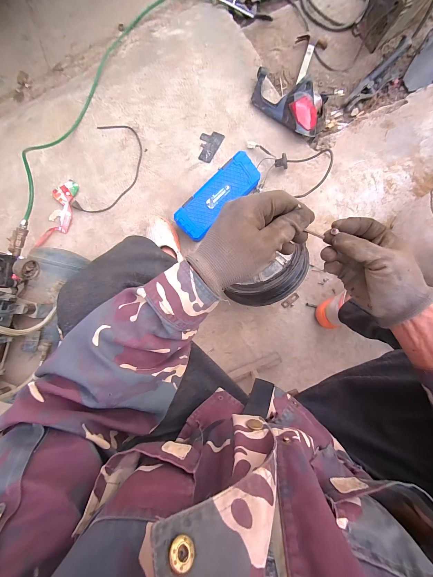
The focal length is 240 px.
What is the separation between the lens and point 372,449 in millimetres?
335

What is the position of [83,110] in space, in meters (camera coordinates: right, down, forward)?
(-0.515, -0.687, 0.910)

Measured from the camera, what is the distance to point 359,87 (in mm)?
895

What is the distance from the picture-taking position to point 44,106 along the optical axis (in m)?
0.954

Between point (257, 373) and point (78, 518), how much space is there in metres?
0.632

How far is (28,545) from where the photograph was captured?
0.533 ft

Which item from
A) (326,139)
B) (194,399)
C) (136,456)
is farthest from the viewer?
(326,139)

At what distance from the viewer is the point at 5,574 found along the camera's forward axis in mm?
148

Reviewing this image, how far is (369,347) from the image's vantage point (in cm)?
74.4

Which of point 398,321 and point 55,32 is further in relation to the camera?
point 55,32

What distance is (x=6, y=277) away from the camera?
1.848 feet

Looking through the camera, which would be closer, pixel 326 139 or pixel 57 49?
pixel 326 139

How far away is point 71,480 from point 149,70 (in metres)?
1.238

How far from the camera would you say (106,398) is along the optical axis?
0.241 meters

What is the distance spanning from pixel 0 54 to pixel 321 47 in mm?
1337

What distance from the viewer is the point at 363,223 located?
0.995 ft

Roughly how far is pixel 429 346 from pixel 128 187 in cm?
93.9

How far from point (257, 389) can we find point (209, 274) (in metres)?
0.221

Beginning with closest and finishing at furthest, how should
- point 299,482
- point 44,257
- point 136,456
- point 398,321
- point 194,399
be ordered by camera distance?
point 299,482 → point 136,456 → point 398,321 → point 194,399 → point 44,257

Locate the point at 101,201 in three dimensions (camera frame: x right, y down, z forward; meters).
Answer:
(-0.427, -0.324, 0.878)

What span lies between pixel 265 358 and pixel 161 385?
1.776 ft

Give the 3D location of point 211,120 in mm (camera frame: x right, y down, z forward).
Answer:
(-18, -615, 865)

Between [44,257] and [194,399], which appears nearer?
[194,399]
